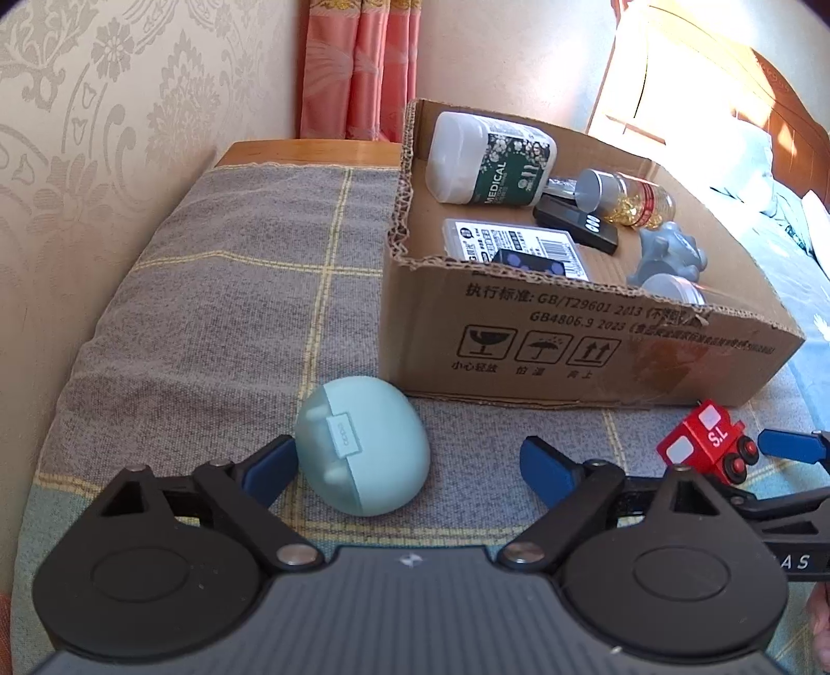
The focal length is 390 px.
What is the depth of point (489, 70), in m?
1.060
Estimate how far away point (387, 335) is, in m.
0.144
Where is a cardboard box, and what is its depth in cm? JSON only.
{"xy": [570, 342], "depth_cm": 14.4}
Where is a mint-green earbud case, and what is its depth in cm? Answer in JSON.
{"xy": [362, 446], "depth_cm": 12.9}
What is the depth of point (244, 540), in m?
0.065
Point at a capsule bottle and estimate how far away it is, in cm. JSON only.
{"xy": [628, 197], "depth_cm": 26.7}
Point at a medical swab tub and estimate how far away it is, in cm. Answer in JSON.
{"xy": [487, 161], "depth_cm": 23.5}
